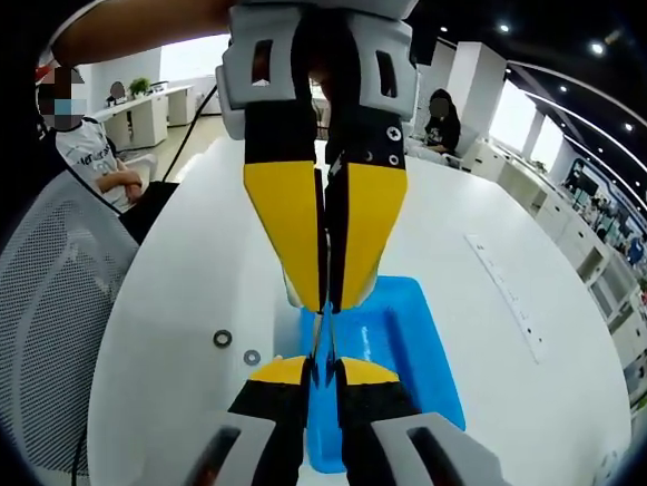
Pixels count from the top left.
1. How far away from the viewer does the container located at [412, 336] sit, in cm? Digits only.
21.5
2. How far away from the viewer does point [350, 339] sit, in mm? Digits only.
224
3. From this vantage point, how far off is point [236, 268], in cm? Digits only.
27.2
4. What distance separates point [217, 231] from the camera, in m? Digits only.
0.315
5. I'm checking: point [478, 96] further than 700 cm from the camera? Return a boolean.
false
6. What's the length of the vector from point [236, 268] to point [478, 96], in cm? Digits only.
452.5
